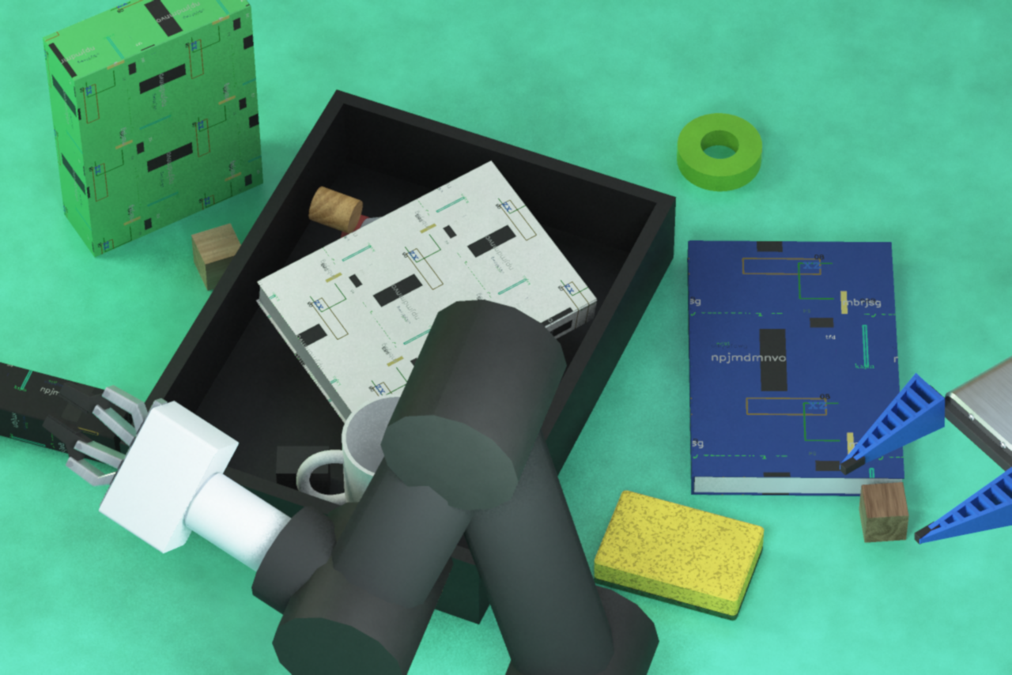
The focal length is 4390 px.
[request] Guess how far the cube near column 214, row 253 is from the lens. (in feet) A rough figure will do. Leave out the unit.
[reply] 12
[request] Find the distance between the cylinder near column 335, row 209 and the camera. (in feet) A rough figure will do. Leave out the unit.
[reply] 12
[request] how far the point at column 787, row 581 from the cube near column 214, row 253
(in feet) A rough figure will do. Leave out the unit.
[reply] 2
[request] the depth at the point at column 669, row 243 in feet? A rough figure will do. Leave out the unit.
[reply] 12
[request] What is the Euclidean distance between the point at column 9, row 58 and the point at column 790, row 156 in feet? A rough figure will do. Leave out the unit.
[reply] 2
